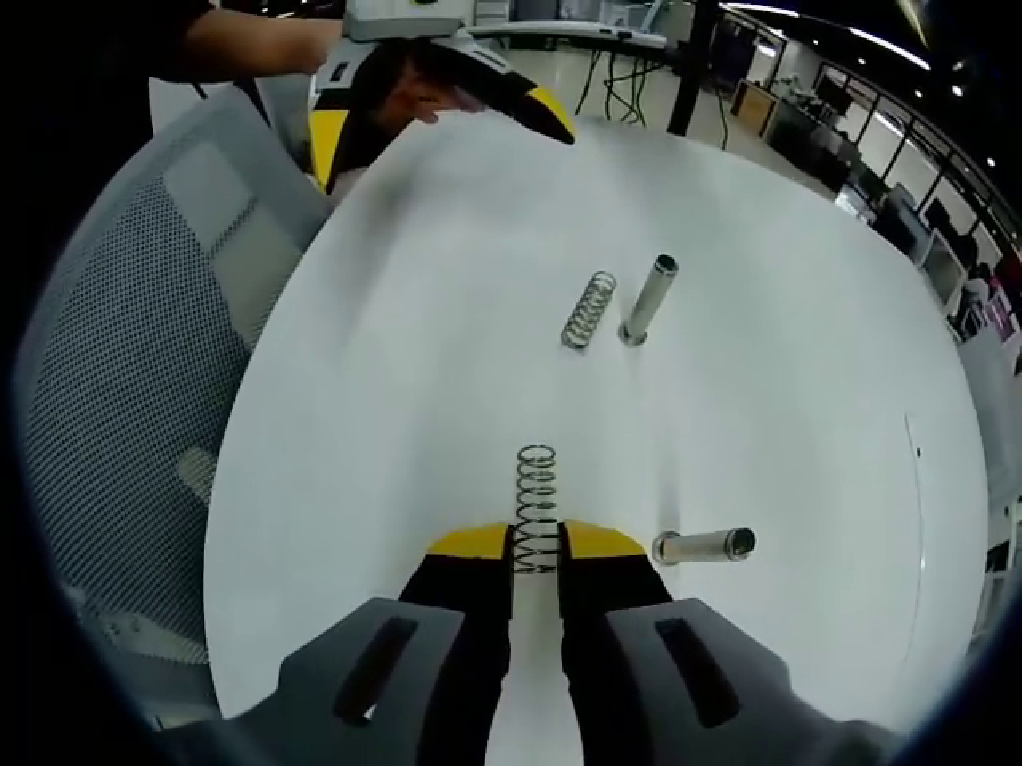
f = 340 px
Ignore everything else; how wide is the thin coiled steel spring, in meters?
0.018m

Which one is less deep in the scene, the thin coiled steel spring or the grey metal pin?
the grey metal pin

Give me the direct distance from the grey metal pin located at (x=703, y=548) to the thin coiled steel spring located at (x=535, y=481). I need it in meters.
0.078m

